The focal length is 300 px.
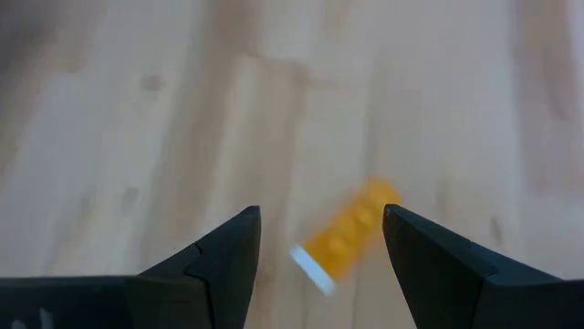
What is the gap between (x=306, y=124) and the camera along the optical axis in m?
0.185

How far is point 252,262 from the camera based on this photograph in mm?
91

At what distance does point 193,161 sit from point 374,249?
4.63 inches

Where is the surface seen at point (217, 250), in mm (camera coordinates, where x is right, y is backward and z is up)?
(-18, -70, -20)

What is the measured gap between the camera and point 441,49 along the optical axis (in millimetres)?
196

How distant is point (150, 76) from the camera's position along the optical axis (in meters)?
0.196

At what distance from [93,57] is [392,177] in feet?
0.702

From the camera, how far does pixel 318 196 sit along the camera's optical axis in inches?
6.80

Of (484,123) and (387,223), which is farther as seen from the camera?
(484,123)

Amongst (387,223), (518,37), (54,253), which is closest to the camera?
(387,223)

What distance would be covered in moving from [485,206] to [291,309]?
0.408ft

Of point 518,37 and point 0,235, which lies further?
point 518,37

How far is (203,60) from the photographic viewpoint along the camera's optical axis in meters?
0.198

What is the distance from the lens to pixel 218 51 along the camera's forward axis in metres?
0.200

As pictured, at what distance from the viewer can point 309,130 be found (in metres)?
0.183

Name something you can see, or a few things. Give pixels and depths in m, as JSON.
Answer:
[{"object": "small orange medicine bottle", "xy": [351, 232], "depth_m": 0.167}, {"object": "white cap", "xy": [308, 266], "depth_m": 0.162}]

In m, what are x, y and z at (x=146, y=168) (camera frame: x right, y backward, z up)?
(-0.090, -0.179, -0.001)

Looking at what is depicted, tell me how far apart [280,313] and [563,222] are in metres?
0.166
